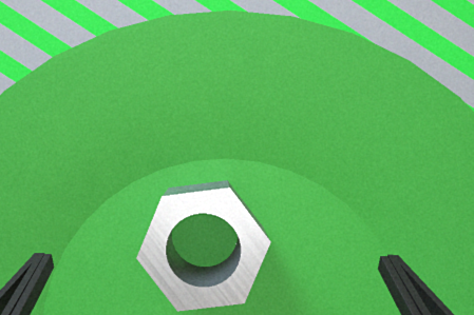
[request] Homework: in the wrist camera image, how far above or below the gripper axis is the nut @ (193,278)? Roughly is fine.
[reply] 33mm down
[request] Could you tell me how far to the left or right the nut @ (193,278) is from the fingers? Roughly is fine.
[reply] 7mm left
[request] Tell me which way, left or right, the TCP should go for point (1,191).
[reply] Left
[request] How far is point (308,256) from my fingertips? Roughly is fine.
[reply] 67mm
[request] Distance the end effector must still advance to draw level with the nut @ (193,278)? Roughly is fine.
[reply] 30mm
